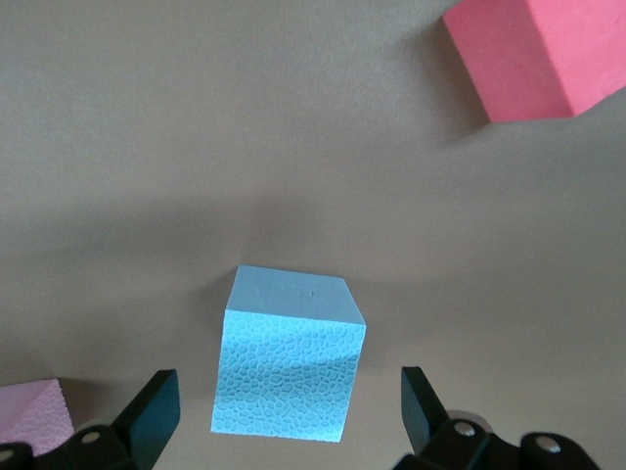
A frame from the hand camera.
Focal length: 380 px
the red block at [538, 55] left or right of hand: Right.
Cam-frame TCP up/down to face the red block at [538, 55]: Up.
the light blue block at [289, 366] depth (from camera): 16 cm.
